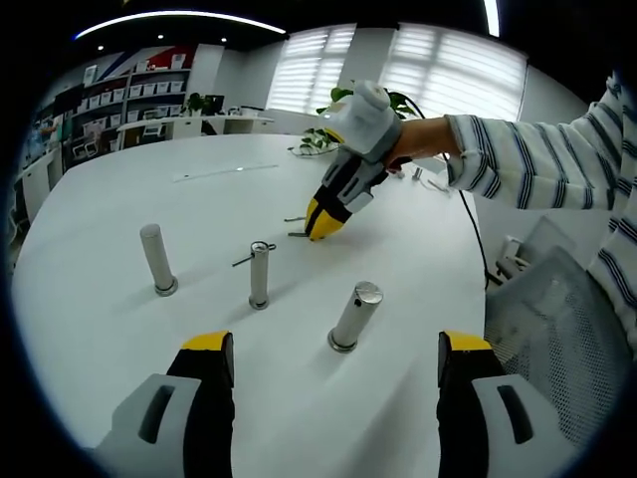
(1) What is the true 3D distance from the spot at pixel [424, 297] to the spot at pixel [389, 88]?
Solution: approx 107.6 inches
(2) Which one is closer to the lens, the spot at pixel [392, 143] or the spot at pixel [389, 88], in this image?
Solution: The spot at pixel [392, 143] is closest.
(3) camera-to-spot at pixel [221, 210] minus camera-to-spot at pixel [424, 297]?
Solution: The spot at pixel [221, 210] is 1.8 inches farther back.
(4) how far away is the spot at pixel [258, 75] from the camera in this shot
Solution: Its depth is about 131.4 inches.
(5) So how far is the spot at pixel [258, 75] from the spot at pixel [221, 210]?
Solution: That's roughly 196.1 inches.
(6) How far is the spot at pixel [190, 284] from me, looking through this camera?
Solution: The depth is 6.5 inches.
